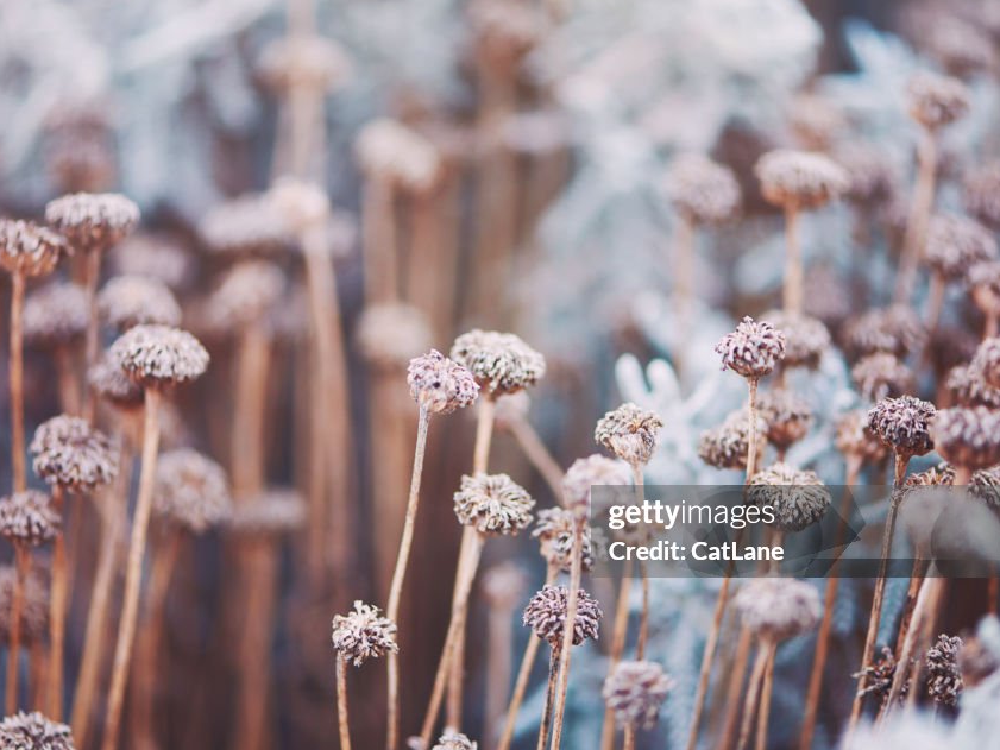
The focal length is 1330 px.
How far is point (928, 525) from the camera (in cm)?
18.2
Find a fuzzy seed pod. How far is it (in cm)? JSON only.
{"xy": [161, 355], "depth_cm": 19.9}
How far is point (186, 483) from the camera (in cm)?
24.7
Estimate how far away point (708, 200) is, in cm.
25.2
